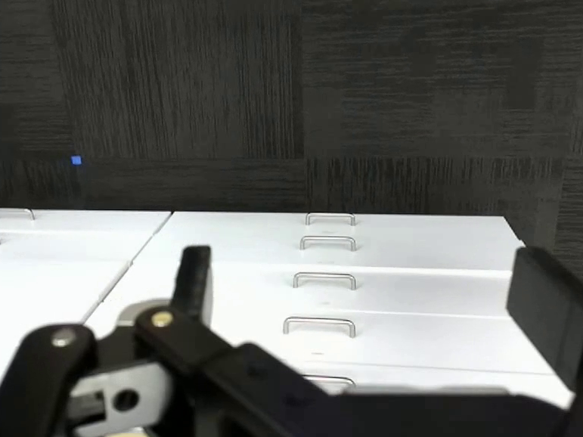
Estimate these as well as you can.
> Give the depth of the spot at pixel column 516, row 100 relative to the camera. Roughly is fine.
About 51 inches from the camera.
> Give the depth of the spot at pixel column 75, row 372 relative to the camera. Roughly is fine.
About 4 inches from the camera.
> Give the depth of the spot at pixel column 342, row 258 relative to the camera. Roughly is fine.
About 43 inches from the camera.
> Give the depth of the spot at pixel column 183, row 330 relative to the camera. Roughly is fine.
About 4 inches from the camera.
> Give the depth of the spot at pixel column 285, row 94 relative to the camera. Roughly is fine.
About 53 inches from the camera.
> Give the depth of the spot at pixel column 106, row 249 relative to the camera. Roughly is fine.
About 46 inches from the camera.
